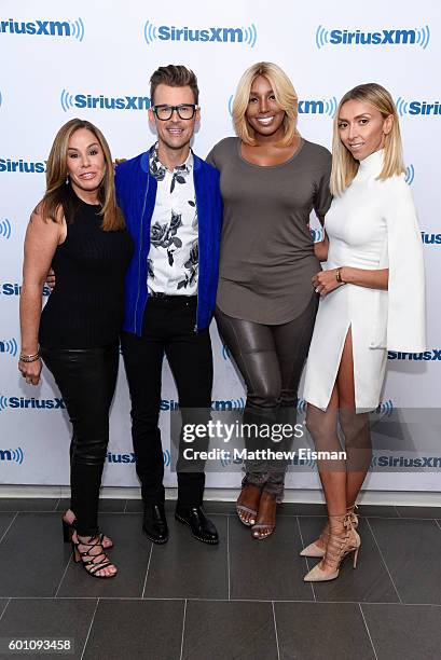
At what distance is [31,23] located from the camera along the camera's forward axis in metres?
2.83

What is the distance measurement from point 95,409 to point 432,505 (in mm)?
1800

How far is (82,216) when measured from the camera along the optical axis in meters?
2.35

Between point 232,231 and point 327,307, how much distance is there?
1.61 feet

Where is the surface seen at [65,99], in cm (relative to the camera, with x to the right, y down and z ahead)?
(-67, -99, 290)

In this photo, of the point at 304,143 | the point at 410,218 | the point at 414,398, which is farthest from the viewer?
the point at 414,398

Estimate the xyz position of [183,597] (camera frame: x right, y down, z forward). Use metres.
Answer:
(-0.14, 1.00, 2.53)

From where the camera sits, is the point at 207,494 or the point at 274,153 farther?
the point at 207,494

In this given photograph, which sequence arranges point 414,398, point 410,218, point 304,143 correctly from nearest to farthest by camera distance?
point 410,218 < point 304,143 < point 414,398

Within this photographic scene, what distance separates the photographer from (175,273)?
259cm

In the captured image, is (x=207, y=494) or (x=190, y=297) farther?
(x=207, y=494)

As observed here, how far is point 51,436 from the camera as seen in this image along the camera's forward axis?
3287 mm

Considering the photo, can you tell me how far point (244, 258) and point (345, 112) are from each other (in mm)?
666

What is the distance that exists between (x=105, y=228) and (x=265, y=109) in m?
0.77

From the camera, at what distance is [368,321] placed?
2424 mm

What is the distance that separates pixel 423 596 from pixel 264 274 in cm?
137

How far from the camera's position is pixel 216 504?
330cm

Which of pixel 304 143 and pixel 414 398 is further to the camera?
pixel 414 398

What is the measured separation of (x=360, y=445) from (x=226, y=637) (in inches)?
33.9

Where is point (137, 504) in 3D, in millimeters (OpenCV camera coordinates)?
(-404, 847, 3285)

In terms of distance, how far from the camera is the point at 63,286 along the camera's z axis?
7.82 feet

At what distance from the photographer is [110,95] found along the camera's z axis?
9.49 feet

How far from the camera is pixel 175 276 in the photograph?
102 inches
